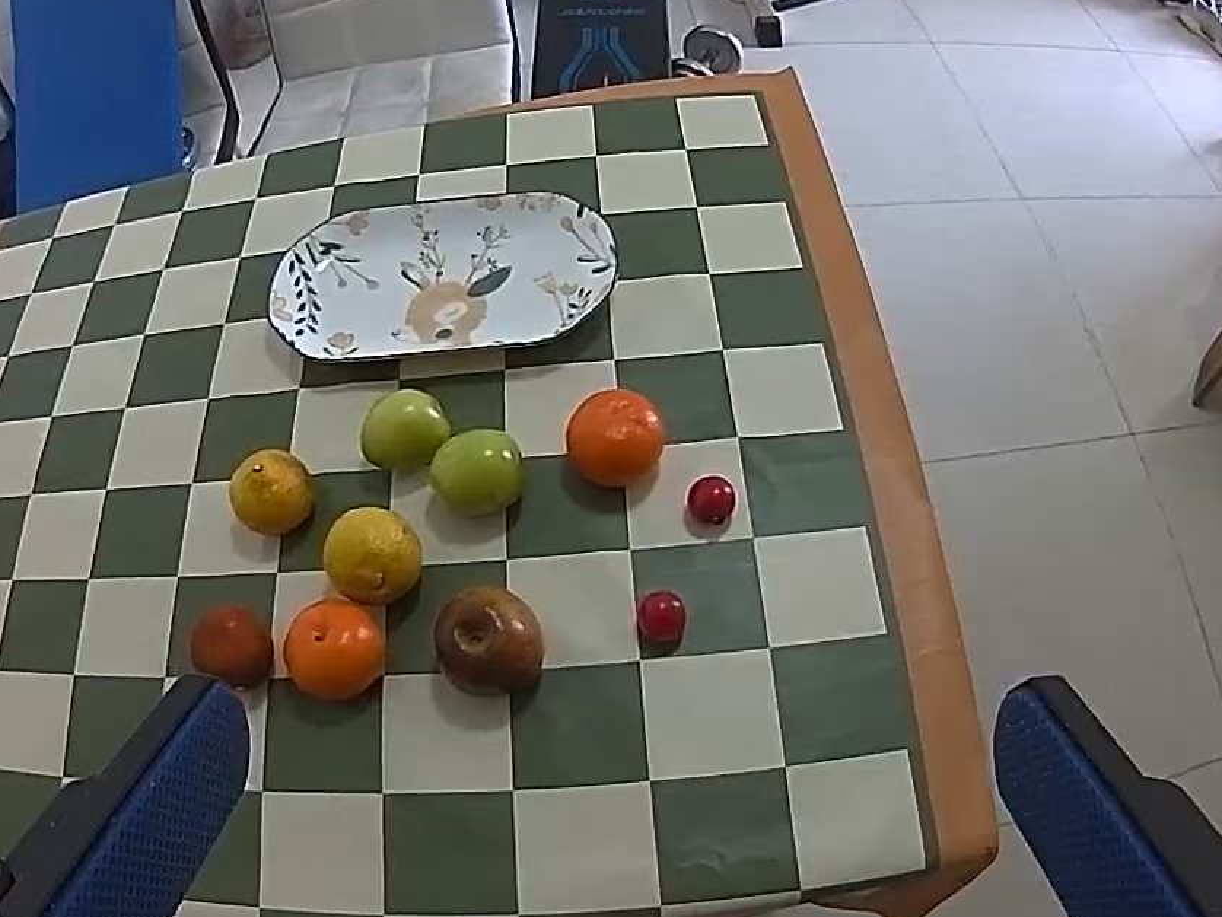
What would you say the width of the brown apple @ column 484, row 634 is, in m?
0.062
I'm trying to figure out if the brown apple @ column 484, row 634 or the plate @ column 452, row 273 is closer to the camera. Which?
brown apple
The brown apple @ column 484, row 634 to the plate @ column 452, row 273, how far, in m?
0.316
